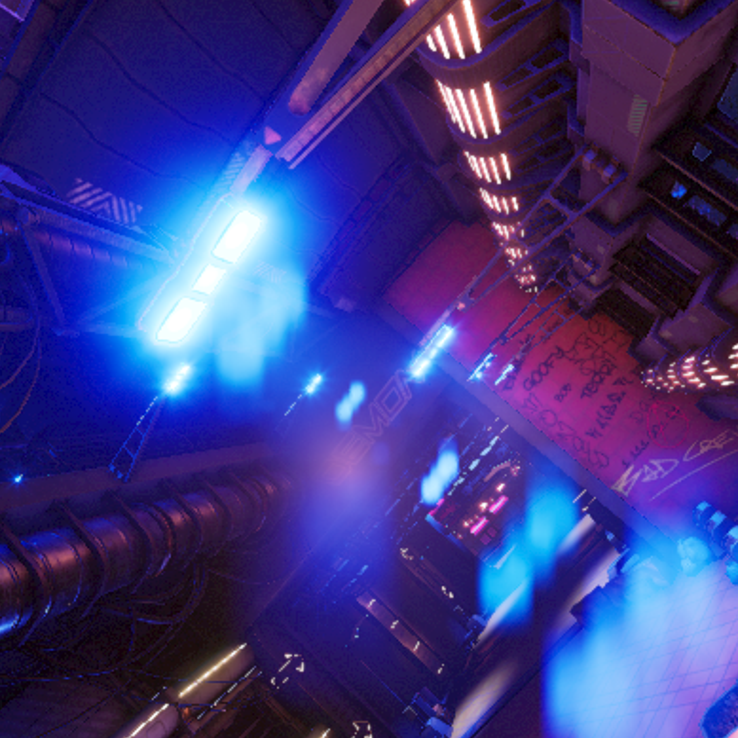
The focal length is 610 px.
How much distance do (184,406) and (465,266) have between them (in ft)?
42.9

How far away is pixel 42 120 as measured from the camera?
25.0 feet

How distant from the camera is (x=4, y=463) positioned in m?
30.7

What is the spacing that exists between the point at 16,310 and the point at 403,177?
9.44 metres

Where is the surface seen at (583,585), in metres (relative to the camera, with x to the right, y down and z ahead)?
(9.26, 9.37, 24.96)

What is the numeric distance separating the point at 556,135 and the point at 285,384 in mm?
16951

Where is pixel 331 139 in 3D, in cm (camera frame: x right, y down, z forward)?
(-71, -440, 1246)

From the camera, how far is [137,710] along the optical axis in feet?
61.9

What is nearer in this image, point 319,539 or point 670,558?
point 670,558

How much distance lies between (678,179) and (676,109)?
5.95ft

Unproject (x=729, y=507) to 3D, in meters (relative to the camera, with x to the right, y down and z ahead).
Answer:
(10.48, 4.06, 16.93)

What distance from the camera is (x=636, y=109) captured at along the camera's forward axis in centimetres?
552

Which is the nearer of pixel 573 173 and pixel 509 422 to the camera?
pixel 573 173

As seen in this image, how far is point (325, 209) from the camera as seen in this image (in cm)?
1412

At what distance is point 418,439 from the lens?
2459 cm

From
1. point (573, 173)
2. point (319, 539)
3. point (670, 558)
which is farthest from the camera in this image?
point (319, 539)

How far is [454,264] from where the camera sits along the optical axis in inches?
778

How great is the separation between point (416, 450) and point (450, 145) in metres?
14.8

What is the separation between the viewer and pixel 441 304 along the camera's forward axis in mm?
19823

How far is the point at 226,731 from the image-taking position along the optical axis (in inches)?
824

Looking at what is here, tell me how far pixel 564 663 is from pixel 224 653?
12653 millimetres

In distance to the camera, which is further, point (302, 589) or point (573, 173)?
point (302, 589)

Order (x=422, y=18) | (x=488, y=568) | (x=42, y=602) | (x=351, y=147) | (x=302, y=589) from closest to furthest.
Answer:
(x=422, y=18)
(x=42, y=602)
(x=351, y=147)
(x=302, y=589)
(x=488, y=568)
